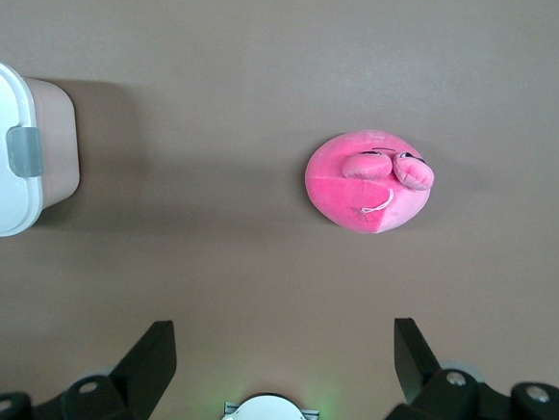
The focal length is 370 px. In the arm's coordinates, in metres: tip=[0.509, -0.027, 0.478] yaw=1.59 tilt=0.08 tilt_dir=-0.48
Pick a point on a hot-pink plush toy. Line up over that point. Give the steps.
Hot-pink plush toy: at (368, 181)
Going straight down, the gripper lands at: (310, 180)
Offset right in the picture ~ 0.077 m
Offset up in the picture ~ 0.010 m
Picture right, in the arm's axes = (cos(yaw), sin(yaw)) = (cos(1.59), sin(1.59)) = (-0.019, 1.000)
Picture up, in the arm's axes = (-sin(yaw), cos(yaw)) = (-1.000, -0.019)
Move = offset right * picture right + offset up * picture up = 0.077 * (-0.019, 1.000) + 0.010 * (-1.000, -0.019) = (-0.011, 0.077) m
New position = tip + move = (0.509, -0.027) + (-0.011, 0.077) = (0.498, 0.050) m
Length of the move = sqrt((-0.011)**2 + 0.077**2) = 0.078 m
Lined up before the move (within 0.02 m)? 0.078 >= 0.02, so no
